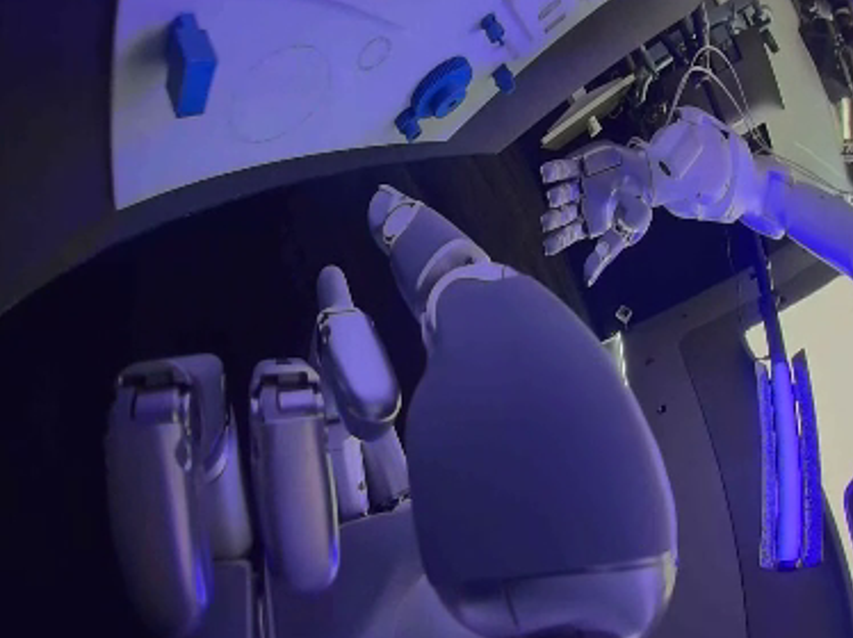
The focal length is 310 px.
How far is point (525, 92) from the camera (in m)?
0.41
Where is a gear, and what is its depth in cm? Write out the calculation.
Pixel: (436, 90)
Edge pixels: (416, 115), (468, 64)
Size in pixels = √((468 - 416)² + (115 - 64)²) = 73 px
Actual size ≈ 5.8 cm
Distance = focal length · actual size / size in pixels = 310 · 5.8 / 73 = 24.6 cm
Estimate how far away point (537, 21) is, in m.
0.21
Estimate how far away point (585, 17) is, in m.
0.25
